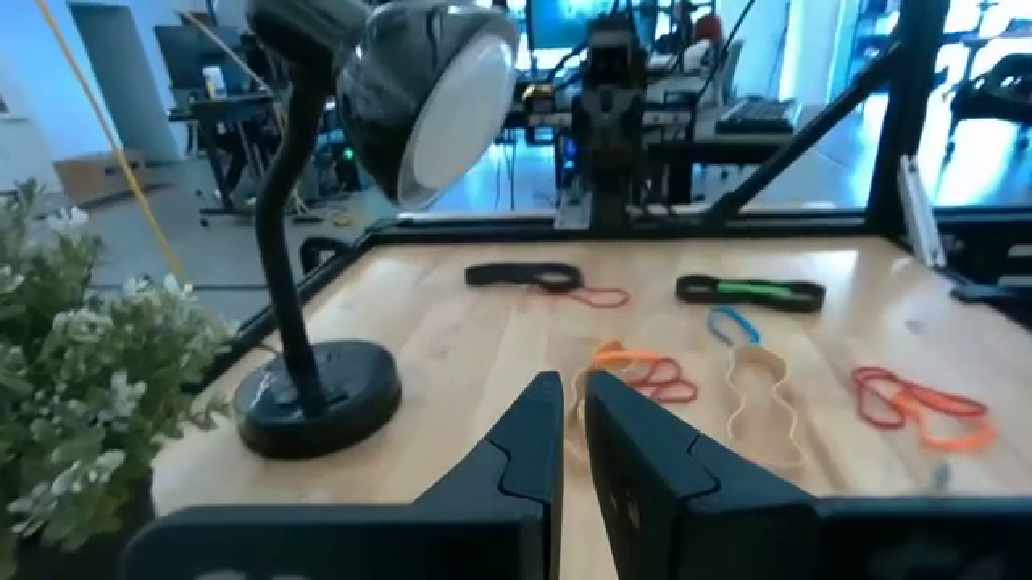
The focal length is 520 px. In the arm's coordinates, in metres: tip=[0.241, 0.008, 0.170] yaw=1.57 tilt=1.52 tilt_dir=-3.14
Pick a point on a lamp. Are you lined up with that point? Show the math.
Lamp: at (413, 57)
Going straight down, the gripper lands: below the image
Error right in the image ≈ -0.063 m
Error up in the image ≈ 0.203 m
Image right, in the arm's axes = (cos(yaw), sin(yaw)) = (cos(1.57), sin(1.57)) = (0.001, 1.000)
Image up, in the arm's axes = (-sin(yaw), cos(yaw)) = (-1.000, 0.001)
Move = error right × image right + error up × image up = -0.063 × (0.001, 1.000) + 0.203 × (-1.000, 0.001) = (-0.203, -0.063) m
Target = tip + move = (0.241, 0.008) + (-0.203, -0.063) = (0.038, -0.055) m
Distance to move = √((-0.203)² + (-0.063)²) = 0.213 m
Lined up (within 0.02 m)? 0.213 ≥ 0.02, so no
